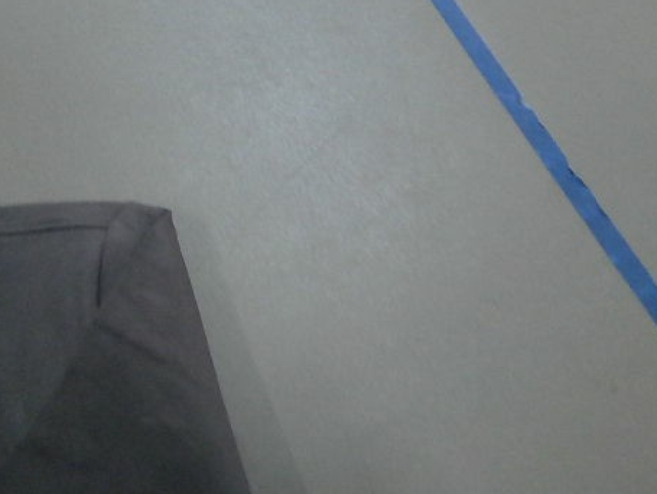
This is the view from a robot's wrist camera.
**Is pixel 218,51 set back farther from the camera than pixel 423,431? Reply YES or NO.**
YES

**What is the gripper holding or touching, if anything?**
Nothing that can be seen

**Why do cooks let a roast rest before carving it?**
Resting helps the meat keep more of its juices when it is cut.

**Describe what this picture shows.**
A dark grey piece of fabric, possibly a folded garment, lies on a plain pale surface with a strip of blue tape running diagonally across the upper right.

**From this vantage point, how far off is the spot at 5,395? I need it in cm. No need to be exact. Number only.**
24

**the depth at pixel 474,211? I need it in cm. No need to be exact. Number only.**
27

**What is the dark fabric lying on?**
A plain, pale surface

